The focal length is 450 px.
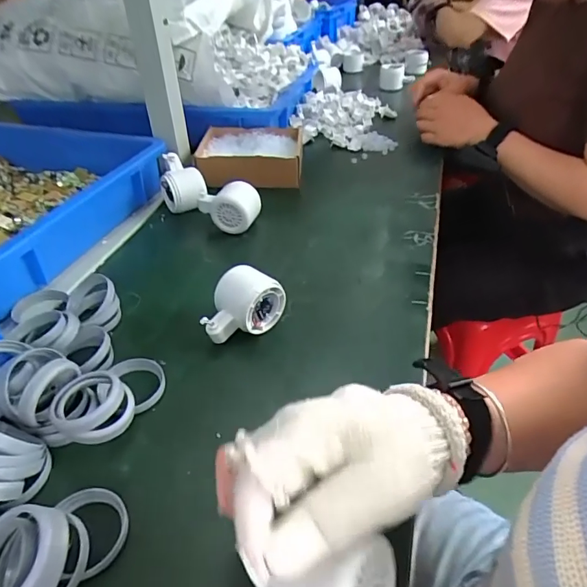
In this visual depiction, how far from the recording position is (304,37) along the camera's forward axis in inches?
53.09

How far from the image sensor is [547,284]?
0.832 meters

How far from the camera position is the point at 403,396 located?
0.264m

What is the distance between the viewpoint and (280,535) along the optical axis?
0.681 ft

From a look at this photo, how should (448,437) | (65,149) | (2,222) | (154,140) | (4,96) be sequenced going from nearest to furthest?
(448,437), (2,222), (154,140), (65,149), (4,96)

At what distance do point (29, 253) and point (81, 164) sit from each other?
0.345 meters

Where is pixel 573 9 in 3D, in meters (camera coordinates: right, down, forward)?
(0.452, -0.458, 0.730)

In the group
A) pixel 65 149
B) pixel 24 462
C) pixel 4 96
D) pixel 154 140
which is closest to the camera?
pixel 24 462

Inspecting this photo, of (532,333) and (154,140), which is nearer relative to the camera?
(154,140)

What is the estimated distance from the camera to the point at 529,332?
3.292 feet

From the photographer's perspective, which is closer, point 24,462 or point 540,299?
point 24,462

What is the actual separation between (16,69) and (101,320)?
738mm

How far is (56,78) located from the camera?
2.919ft

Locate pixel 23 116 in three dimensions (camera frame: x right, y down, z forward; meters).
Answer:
(-0.602, -0.393, 1.008)

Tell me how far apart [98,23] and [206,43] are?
0.209m

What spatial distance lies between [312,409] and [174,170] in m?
0.534

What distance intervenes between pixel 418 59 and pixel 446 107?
0.715 m

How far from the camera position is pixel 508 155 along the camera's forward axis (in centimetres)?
73.8

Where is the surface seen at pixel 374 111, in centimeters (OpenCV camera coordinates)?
(18.2, -41.2, 102.3)

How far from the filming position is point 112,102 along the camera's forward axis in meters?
0.863

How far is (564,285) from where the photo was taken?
0.843 metres

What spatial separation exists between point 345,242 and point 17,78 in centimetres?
79.6

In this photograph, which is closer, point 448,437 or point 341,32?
point 448,437
